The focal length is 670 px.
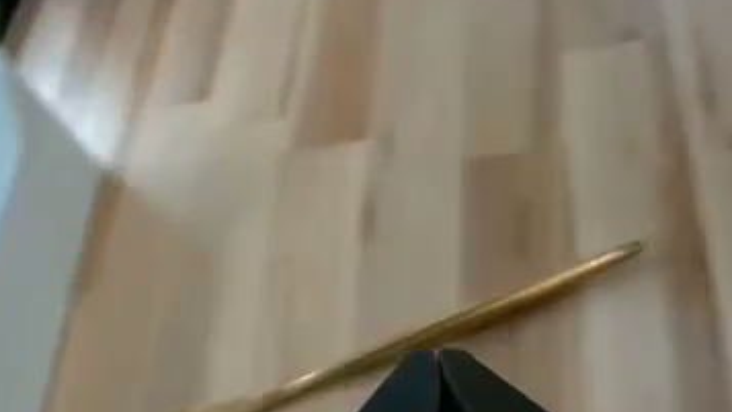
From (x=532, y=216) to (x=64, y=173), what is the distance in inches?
8.80

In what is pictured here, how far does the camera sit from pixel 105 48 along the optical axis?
0.42 metres

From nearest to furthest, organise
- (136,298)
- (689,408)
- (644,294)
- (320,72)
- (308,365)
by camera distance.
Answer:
(689,408)
(644,294)
(308,365)
(136,298)
(320,72)

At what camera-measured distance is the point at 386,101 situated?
0.32m

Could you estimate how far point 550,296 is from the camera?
0.24 meters

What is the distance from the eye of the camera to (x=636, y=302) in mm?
224

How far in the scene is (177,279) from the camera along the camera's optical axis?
302mm

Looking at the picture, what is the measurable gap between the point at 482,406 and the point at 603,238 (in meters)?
0.18

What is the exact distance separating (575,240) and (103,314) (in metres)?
0.21

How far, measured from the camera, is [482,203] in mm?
267

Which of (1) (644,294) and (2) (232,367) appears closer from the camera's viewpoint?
(1) (644,294)

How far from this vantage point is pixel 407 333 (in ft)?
0.81

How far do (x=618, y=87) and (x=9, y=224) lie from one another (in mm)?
262

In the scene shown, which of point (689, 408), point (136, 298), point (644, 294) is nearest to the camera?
point (689, 408)

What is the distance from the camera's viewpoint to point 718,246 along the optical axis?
225 millimetres

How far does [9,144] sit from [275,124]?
120 millimetres

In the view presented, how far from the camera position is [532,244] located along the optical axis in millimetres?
250

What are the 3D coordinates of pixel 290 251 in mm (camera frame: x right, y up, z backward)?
(-33, -20, -289)

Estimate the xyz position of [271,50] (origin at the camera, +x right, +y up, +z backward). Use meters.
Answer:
(-0.050, 0.083, -0.366)

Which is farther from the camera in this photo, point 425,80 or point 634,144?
point 425,80

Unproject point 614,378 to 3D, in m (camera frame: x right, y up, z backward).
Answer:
(0.082, -0.057, -0.213)

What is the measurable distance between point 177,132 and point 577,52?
203 mm

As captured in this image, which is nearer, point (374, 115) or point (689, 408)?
point (689, 408)
